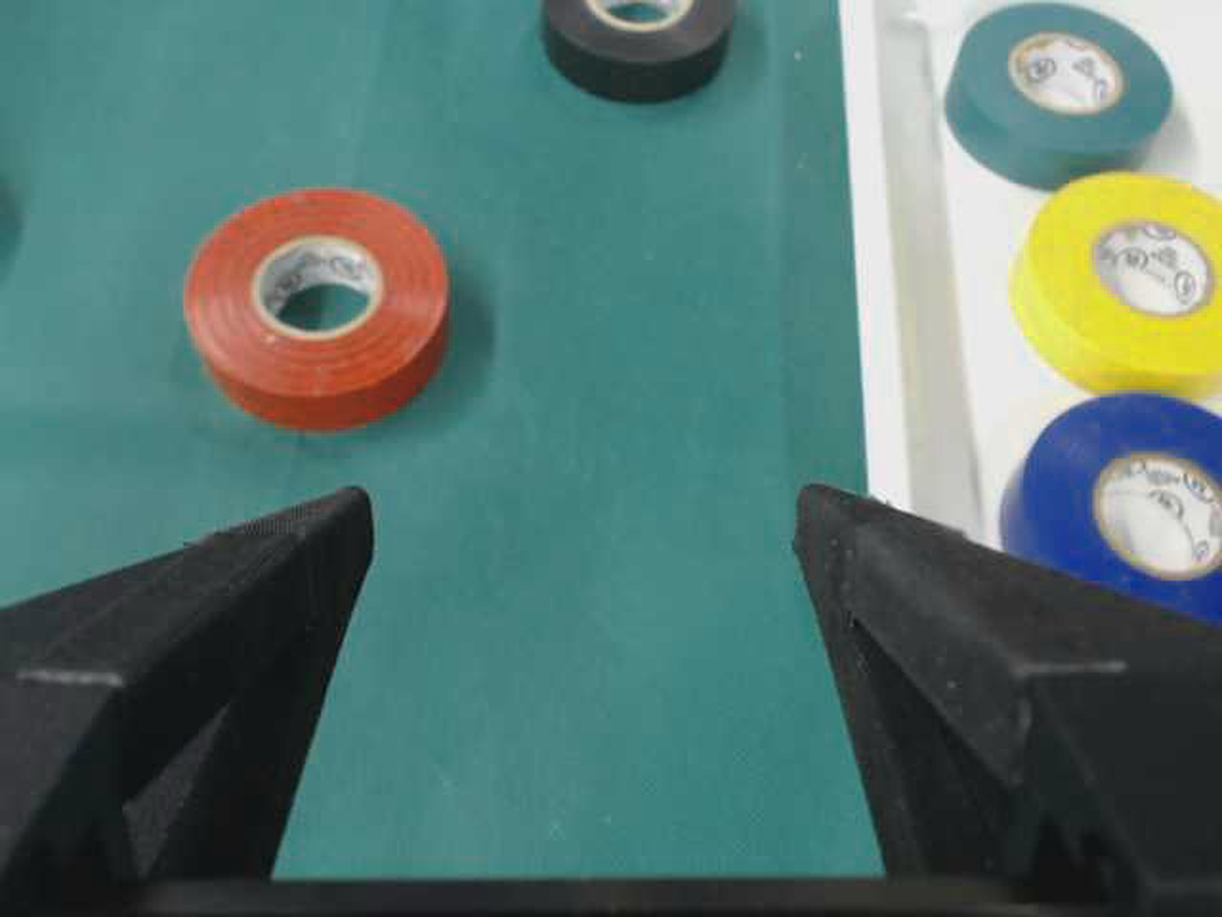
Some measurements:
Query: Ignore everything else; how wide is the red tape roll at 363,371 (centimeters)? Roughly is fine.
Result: 7 cm.
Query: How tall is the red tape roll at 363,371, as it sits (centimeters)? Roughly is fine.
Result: 2 cm.
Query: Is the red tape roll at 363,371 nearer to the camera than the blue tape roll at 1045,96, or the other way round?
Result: The red tape roll.
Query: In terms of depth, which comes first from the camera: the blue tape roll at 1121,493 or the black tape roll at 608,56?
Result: The blue tape roll.
